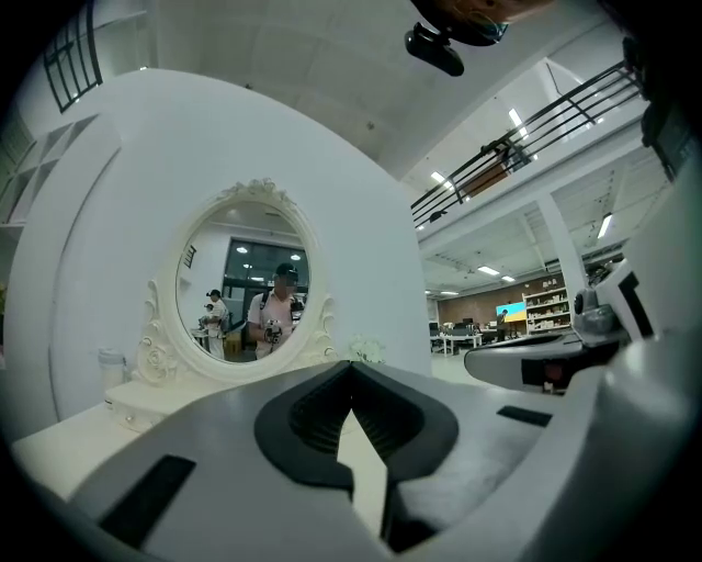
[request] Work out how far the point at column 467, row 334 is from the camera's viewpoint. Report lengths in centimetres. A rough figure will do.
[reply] 485 cm
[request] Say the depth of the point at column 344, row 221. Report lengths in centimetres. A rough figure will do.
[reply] 74 cm
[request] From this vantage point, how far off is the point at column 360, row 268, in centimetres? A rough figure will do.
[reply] 71 cm
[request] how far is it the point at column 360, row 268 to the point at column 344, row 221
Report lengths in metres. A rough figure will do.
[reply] 0.24 m
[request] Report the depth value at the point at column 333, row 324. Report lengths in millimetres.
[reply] 579 mm
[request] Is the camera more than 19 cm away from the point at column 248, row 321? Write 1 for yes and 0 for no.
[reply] 1
